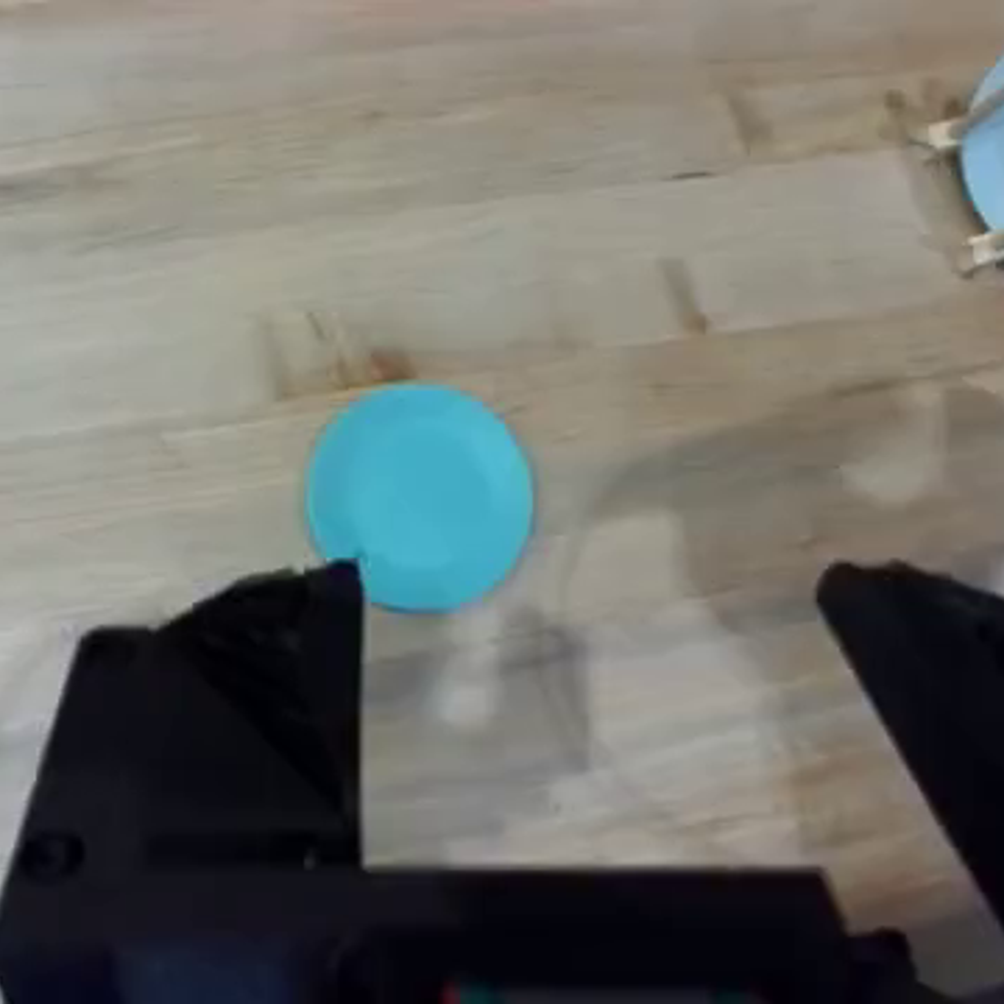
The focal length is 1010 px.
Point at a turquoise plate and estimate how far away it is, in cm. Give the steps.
Pixel: (425, 497)
Opposite edges: (305, 497), (531, 497)
Apparent size = 531 - 305 = 226 px
Actual size ~ 11.5 cm
Distance = focal length * actual size / apparent size = 1010 * 11.5 / 226 = 51.4 cm
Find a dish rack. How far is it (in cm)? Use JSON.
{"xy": [994, 249], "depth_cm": 55.6}
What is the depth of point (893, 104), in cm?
58.1
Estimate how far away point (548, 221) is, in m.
0.546
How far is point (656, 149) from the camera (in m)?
0.560
